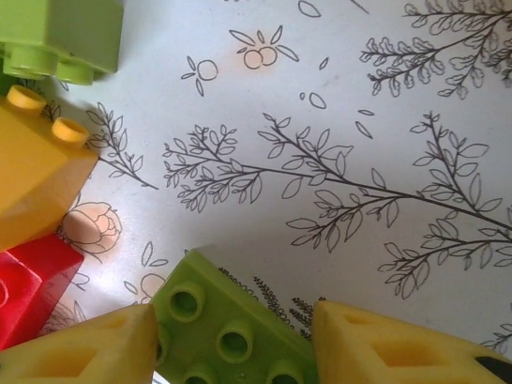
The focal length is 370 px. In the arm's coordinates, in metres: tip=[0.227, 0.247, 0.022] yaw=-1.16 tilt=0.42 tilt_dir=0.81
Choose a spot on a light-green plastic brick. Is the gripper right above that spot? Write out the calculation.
Light-green plastic brick: pixel (218, 317)
Where the gripper would land: (235, 318)
Gap right in the image ≈ -0.004 m
Gap up in the image ≈ 0.000 m
Image right, in the arm's axes = (cos(yaw), sin(yaw)) = (cos(-1.16), sin(-1.16)) = (0.399, -0.917)
Image up, in the arm's axes = (-sin(yaw), cos(yaw)) = (0.917, 0.399)
Move = gap right × image right + gap up × image up = -0.004 × (0.399, -0.917) + 0.000 × (0.917, 0.399) = (-0.002, 0.004) m
Target = tip + move = (0.227, 0.247) + (-0.002, 0.004) = (0.225, 0.251) m
Length of the move = √((-0.002)² + 0.004²) = 0.004 m
Lined up (within 0.02 m)? 0.004 < 0.02, so yes
